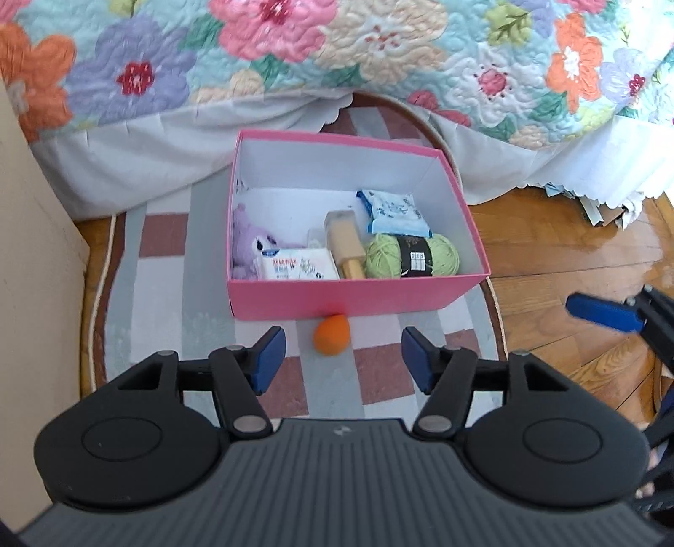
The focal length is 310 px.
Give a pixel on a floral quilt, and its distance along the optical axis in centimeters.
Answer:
(337,55), 33.8 centimeters

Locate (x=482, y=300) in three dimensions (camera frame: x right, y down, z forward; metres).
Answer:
(0.223, 0.063, 0.460)

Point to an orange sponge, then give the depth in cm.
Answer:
[332, 334], 33.9 cm

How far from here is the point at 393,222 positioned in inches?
15.59

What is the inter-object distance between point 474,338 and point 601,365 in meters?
0.387

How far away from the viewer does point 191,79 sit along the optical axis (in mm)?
323

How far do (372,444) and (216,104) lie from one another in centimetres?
43.5

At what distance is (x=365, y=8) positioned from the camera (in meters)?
0.268

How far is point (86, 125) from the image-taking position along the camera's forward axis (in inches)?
10.13

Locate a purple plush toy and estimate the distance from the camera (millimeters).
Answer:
(244, 240), 342 millimeters

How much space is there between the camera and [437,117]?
429 millimetres

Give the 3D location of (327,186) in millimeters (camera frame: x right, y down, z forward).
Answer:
(-21, -114, 473)

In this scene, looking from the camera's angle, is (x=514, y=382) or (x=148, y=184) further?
(x=148, y=184)

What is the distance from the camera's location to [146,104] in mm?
300

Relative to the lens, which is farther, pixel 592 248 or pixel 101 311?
pixel 592 248

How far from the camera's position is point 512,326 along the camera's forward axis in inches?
18.02

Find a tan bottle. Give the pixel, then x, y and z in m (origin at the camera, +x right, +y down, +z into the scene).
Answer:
(346, 244), at (0.006, -0.019, 0.363)

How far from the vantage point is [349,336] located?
1.155 ft

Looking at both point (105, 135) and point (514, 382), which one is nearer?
point (514, 382)

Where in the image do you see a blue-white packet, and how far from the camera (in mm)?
(396,212), 427 mm

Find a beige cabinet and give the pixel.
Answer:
(30, 252)

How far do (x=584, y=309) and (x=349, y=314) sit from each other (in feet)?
0.881

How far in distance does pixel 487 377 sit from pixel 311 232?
0.331 metres
